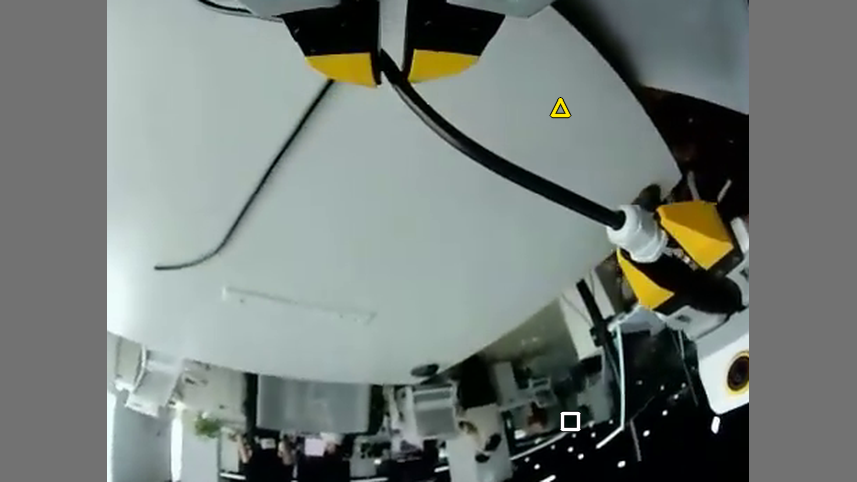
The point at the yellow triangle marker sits 291 mm from the camera.
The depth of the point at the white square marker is 4000 mm.
